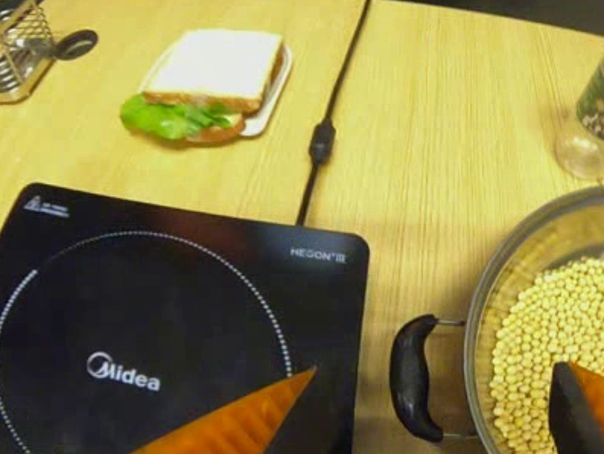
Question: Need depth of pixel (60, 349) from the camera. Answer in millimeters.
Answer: 258 millimeters

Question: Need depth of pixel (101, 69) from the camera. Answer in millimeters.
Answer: 460 millimeters

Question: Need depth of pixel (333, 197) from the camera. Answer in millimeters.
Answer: 370 millimeters

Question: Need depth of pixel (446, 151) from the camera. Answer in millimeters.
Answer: 389 millimeters

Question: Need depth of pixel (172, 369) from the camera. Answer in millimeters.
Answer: 255 millimeters

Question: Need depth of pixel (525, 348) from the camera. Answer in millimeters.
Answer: 278 millimeters

